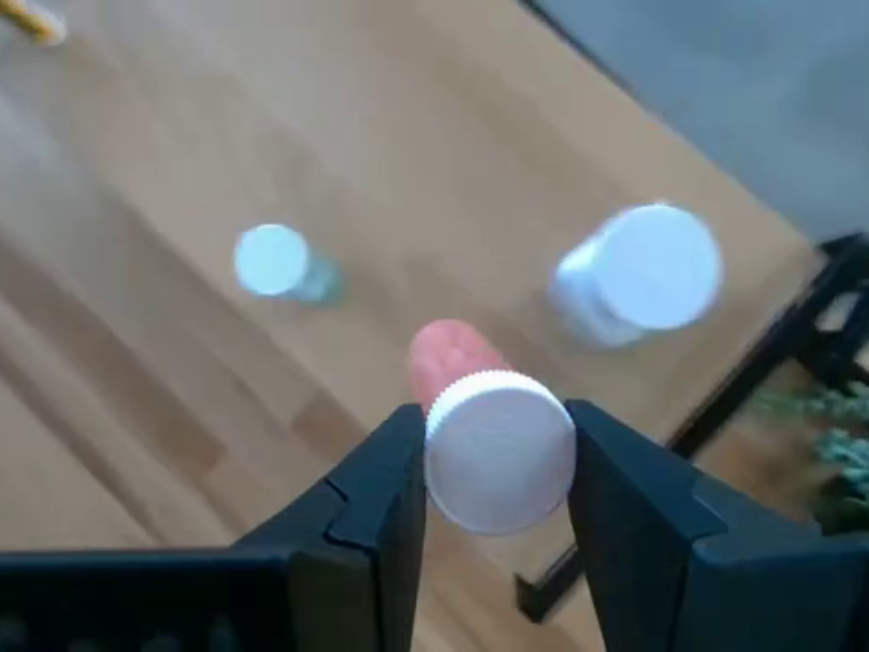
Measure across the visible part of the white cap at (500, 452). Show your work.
Physical size ≈ 2.6 cm
Endpoints: (500, 372), (500, 533)
Apparent size = 533 - 372 = 161 px
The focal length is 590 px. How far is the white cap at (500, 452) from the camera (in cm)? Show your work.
Depth = focal length · physical size / apparent size = 590 · 2.6 / 161 = 9.5 cm
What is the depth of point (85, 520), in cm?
42.9
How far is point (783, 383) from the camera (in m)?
0.395
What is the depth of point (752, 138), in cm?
119.0
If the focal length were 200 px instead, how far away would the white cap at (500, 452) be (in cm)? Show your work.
Depth = focal length · physical size / apparent size = 200 · 2.6 / 161 = 3.2 cm
